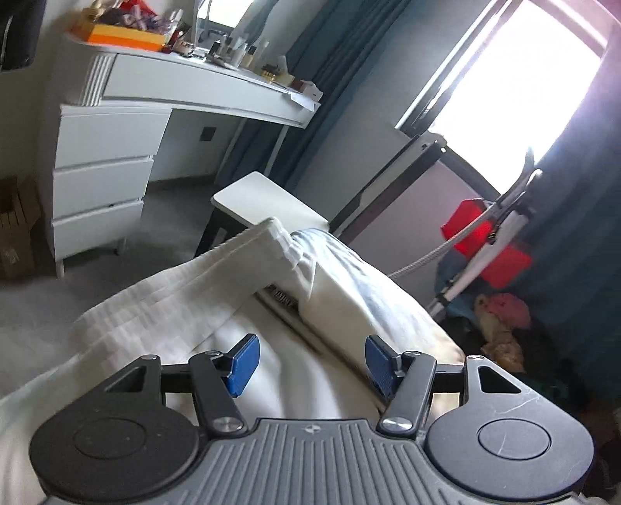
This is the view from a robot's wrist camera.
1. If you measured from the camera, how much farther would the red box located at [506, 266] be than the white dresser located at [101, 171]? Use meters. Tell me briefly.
Roughly 0.237m.
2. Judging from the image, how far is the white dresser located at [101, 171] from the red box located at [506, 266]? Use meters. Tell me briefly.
Around 1.390m, point to point.
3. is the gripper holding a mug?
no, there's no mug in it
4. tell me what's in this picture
a black gripper with blue fingertips is in front of some white fabric in a room with a cluttered white vanity, a small stool, blue curtains and a bright window.
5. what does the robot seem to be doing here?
it looks like it's handling a piece of cloth, maybe to straighten or press it.
